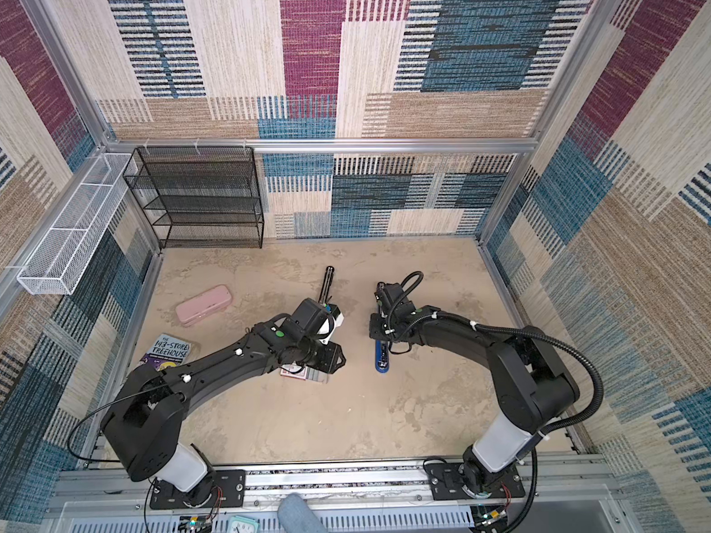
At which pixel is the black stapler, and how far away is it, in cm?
(329, 271), 111.9 cm
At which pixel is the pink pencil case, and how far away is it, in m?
(189, 311), 1.018 m
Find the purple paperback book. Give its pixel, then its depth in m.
(167, 351), 0.935 m
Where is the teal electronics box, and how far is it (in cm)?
(237, 523), 68.7 cm
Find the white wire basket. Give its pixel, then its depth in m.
(57, 262), 0.718 m
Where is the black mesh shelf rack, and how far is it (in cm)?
(192, 197), 112.5 cm
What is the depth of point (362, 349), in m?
0.97
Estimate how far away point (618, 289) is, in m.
0.74
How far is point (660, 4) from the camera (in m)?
0.64
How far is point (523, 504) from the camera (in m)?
0.72
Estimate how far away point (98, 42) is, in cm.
77.6
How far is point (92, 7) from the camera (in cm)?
72.6
